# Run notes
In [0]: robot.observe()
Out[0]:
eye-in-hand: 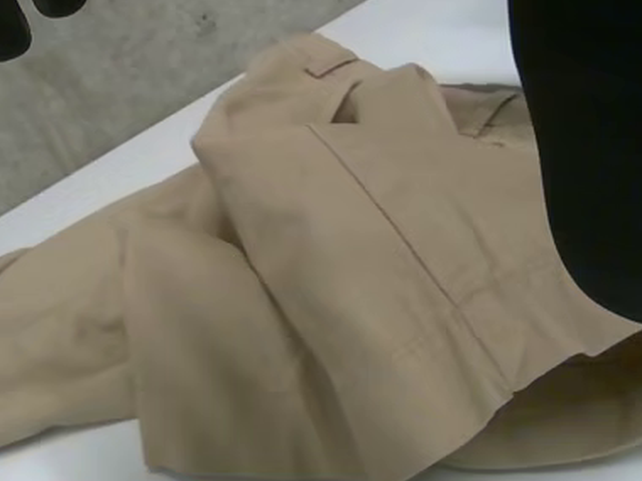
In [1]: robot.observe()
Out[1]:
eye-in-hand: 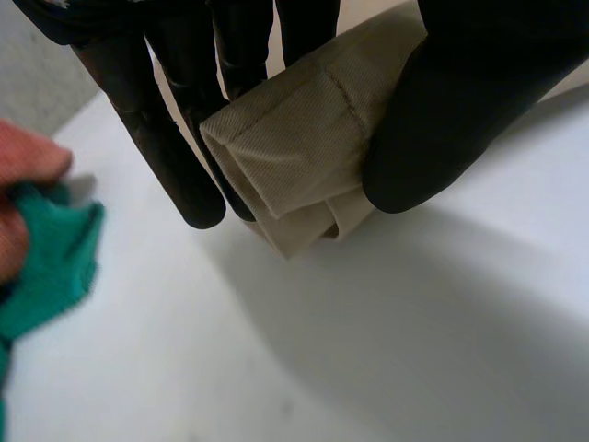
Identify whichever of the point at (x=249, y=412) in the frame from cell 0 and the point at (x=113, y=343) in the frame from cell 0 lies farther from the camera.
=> The point at (x=113, y=343) in the frame from cell 0.
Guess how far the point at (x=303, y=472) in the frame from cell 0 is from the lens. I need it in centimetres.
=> Approx. 25.5 centimeters.
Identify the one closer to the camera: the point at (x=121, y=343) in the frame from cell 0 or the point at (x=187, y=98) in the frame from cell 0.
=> The point at (x=121, y=343) in the frame from cell 0.
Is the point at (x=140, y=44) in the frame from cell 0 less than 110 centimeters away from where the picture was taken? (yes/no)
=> Yes.
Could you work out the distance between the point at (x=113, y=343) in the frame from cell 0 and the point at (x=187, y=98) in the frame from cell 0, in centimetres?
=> Approx. 46.5 centimeters.
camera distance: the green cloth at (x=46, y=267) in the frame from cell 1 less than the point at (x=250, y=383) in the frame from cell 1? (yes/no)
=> No.
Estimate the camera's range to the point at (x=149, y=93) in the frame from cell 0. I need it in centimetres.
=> Approx. 71.3 centimeters.
